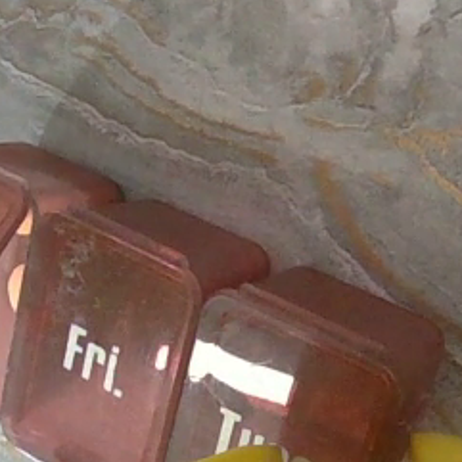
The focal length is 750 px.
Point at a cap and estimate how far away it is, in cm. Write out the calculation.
Position in the image: (119, 277)
Edge pixels: (38, 457), (173, 210)
Apparent span = √((173 - 38)² + (457 - 210)²) = 281 px
True span ≈ 4.1 cm
Depth = focal length · true span / apparent span = 750 · 4.1 / 281 = 10.9 cm
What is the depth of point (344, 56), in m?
0.108
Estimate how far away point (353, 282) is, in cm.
11.1
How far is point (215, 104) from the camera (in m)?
0.117
